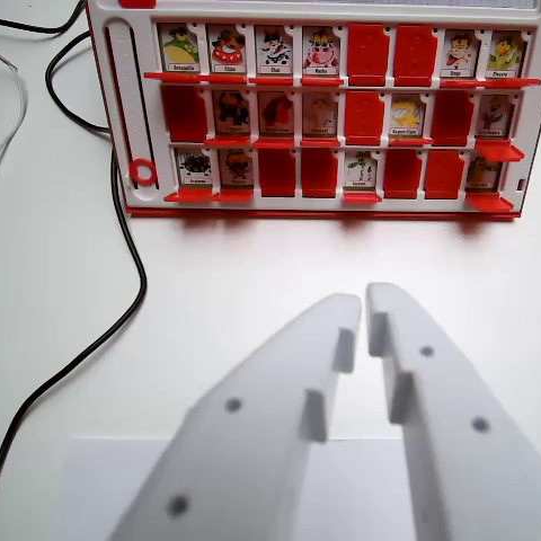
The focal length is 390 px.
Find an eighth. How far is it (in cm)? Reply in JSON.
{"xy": [506, 53], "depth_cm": 26.4}
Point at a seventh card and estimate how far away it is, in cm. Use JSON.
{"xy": [460, 53], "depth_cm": 26.3}
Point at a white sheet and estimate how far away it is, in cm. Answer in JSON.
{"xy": [95, 484], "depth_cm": 22.5}
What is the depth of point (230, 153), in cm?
29.0
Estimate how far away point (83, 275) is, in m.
0.28
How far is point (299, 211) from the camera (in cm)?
31.0
